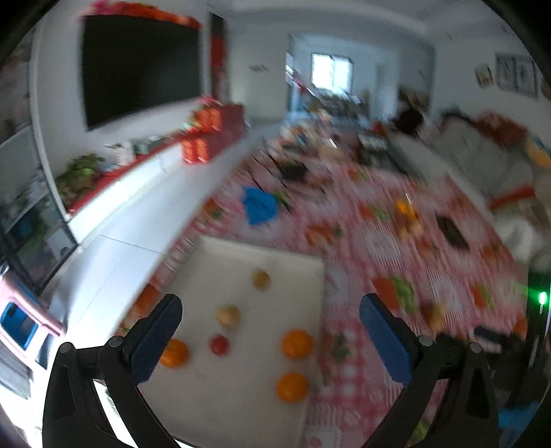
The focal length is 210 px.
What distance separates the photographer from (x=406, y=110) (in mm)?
2038

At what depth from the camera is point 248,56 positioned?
3.393 meters

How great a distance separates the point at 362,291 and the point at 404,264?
4.92 inches

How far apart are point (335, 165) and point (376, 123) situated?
2.204 m

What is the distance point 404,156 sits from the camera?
6.001 feet

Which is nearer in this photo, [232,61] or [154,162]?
[154,162]

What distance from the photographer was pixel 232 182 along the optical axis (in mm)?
535

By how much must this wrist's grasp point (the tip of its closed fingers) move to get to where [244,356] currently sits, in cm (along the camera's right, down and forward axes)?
(-3.0, 11.1, 9.3)

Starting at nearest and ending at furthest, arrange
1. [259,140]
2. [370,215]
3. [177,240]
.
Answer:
[177,240] → [370,215] → [259,140]

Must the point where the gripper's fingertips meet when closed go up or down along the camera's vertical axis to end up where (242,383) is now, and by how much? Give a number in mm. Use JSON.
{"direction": "down", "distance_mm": 133}

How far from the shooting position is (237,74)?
368.6 centimetres

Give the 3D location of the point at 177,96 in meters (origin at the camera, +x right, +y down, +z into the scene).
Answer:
(-1.097, -1.640, 1.933)

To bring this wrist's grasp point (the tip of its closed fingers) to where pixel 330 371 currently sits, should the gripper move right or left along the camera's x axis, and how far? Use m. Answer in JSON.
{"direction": "right", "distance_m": 0.073}

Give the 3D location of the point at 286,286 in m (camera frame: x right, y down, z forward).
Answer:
(0.024, 0.077, 0.310)

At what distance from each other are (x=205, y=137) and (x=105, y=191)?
125.1 centimetres

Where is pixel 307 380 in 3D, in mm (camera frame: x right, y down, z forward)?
(38, 152, 180)

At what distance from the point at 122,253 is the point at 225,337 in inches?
48.59

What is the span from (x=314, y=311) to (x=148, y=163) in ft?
6.295

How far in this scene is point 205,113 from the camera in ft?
7.087

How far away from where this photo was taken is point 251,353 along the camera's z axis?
22.7 cm

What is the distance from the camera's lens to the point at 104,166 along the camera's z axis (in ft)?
4.232

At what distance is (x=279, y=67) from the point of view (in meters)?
3.565

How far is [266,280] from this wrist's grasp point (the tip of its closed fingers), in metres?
0.183

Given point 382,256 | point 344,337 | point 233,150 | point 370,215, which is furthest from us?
point 233,150

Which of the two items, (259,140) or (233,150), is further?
(259,140)

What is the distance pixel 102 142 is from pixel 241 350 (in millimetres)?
1939

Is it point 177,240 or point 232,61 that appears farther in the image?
point 232,61
